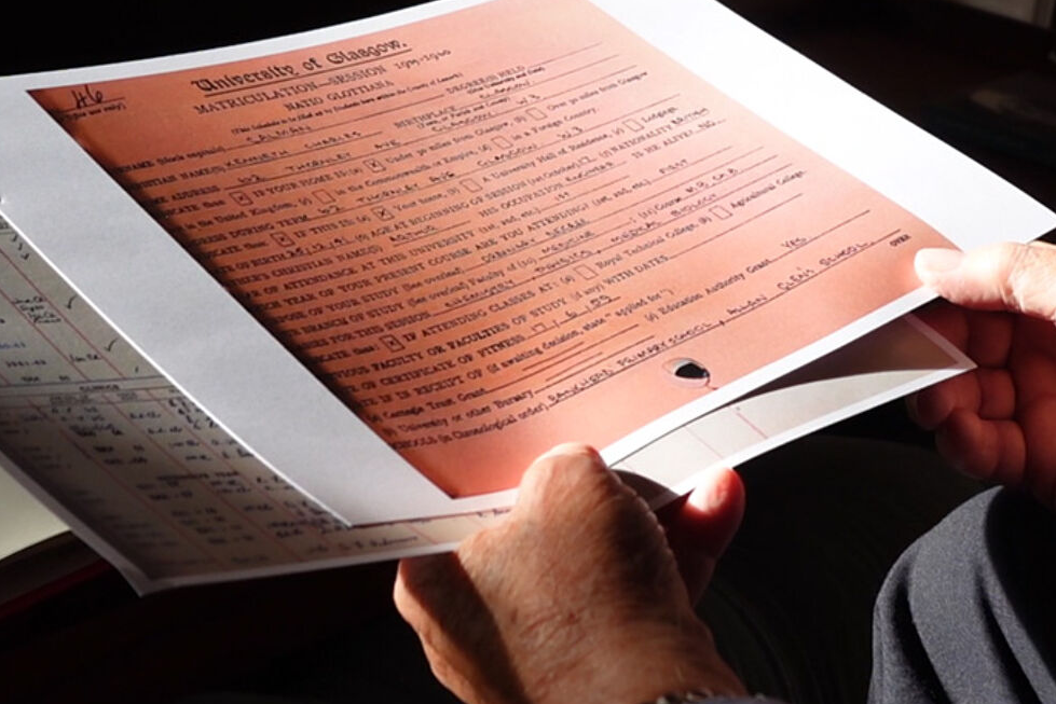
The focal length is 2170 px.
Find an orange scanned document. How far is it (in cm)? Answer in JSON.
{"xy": [496, 222], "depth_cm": 65.3}
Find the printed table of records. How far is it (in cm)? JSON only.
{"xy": [41, 364], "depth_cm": 59.3}
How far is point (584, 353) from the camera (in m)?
0.61
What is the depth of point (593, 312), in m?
0.63
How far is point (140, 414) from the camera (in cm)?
58.0
